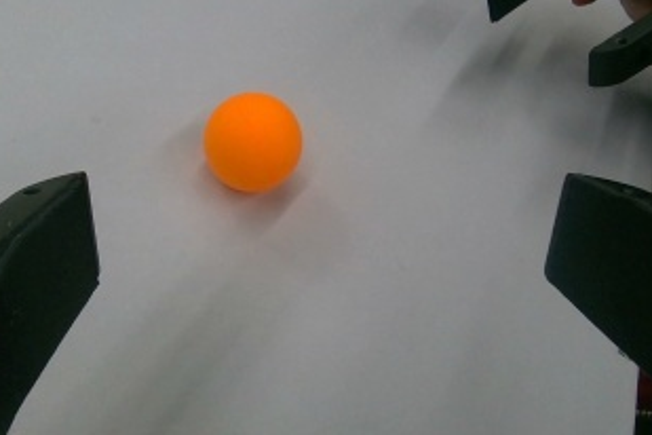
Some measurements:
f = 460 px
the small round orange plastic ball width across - 37 millimeters
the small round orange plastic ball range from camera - 173 millimeters
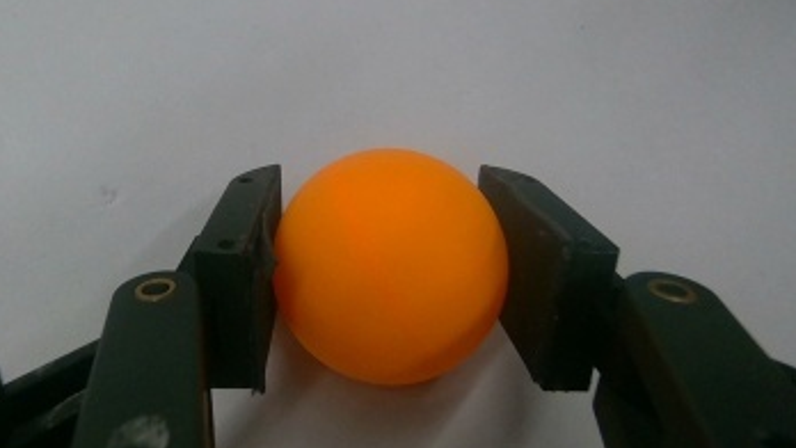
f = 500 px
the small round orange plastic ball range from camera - 66 millimeters
